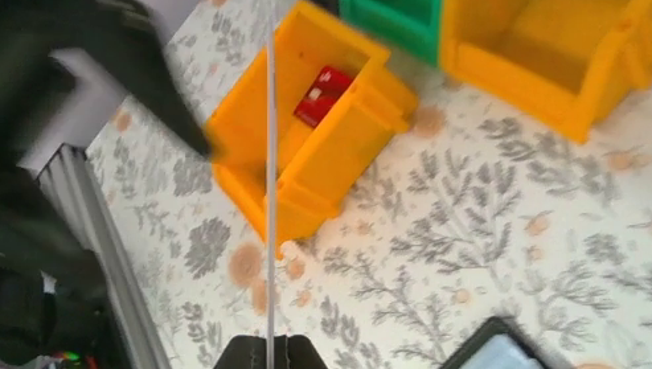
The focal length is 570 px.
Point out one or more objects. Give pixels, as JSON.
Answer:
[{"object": "whitish credit card", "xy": [270, 172]}]

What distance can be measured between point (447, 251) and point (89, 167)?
515mm

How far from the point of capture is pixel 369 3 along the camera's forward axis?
477mm

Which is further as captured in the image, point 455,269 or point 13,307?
point 13,307

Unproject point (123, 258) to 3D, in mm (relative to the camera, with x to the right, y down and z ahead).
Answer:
(-228, 83, 622)

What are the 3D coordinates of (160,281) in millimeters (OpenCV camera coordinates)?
(-171, 99, 574)

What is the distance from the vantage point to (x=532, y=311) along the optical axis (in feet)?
1.21

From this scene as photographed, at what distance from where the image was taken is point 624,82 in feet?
1.17

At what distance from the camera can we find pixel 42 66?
21.1cm

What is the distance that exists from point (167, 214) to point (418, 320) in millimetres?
313

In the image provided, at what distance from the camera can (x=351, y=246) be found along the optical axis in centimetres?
45.9

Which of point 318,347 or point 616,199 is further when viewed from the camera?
point 318,347

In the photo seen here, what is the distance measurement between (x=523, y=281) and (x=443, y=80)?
17.0 cm

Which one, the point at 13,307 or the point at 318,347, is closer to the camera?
the point at 318,347

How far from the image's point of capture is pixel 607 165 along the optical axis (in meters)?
0.37

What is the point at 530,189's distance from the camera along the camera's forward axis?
0.40 m

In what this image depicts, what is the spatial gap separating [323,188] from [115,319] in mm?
296

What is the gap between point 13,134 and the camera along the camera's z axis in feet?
0.73
